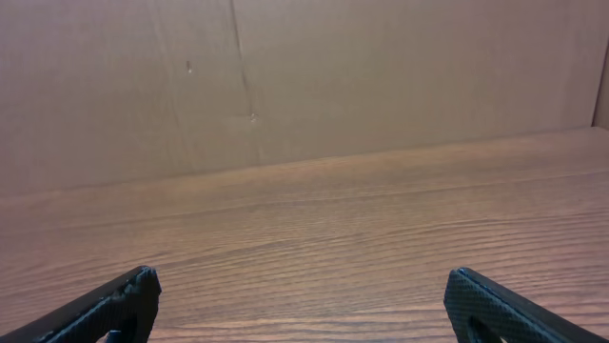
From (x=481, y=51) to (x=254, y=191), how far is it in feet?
1.601

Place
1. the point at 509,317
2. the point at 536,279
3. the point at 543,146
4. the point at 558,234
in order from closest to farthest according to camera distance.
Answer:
the point at 509,317
the point at 536,279
the point at 558,234
the point at 543,146

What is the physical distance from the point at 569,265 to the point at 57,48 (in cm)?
83.1

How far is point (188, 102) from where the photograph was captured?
1.979 feet

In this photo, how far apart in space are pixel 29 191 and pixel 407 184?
80.1 centimetres

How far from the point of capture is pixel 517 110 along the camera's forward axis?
1.981 ft

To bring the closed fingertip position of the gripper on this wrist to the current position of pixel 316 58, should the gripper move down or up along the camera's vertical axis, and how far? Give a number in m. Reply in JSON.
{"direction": "up", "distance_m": 0.241}

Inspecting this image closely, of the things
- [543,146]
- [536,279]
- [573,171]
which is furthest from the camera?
[543,146]

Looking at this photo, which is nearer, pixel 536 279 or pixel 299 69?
pixel 536 279

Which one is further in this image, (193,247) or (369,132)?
(369,132)

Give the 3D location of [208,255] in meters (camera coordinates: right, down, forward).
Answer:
(-0.122, 0.113, 0.406)

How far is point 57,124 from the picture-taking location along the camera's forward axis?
62.1 centimetres

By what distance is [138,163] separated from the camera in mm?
654

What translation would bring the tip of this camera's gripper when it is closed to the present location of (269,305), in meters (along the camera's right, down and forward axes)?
(-0.033, 0.105, 0.225)

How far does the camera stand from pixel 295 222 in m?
0.447

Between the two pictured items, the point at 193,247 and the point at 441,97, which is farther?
the point at 441,97

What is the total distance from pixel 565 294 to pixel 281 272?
0.280 m

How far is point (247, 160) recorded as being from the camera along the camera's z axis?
2.135 feet

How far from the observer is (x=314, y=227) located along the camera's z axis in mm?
431

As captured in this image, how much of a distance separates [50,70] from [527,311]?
76.6 cm

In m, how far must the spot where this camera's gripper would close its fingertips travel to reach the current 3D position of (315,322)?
0.228

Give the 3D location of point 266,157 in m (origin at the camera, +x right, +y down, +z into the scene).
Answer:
(-0.073, -0.026, 0.647)

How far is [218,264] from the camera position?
0.387 metres

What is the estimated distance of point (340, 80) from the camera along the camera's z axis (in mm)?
585

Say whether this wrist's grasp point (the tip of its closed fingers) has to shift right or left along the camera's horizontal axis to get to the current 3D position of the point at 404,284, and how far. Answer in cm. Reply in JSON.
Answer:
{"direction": "right", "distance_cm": 10.8}

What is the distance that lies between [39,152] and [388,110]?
2.399 ft

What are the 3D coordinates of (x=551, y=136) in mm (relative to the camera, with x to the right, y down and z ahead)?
(481, -64, 589)
